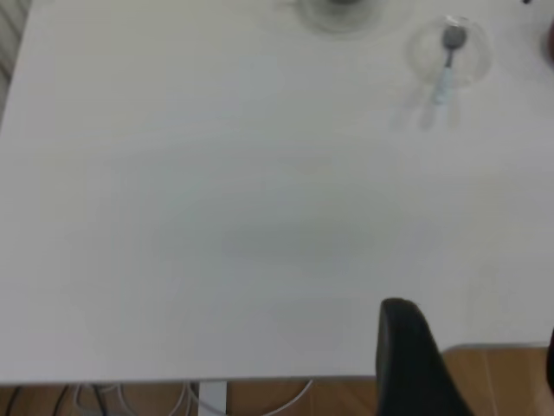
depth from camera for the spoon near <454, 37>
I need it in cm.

58.6 cm.

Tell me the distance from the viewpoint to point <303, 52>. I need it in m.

0.590 m.

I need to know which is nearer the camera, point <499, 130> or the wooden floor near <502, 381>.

Point <499, 130>.

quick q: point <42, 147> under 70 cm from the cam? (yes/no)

Yes.

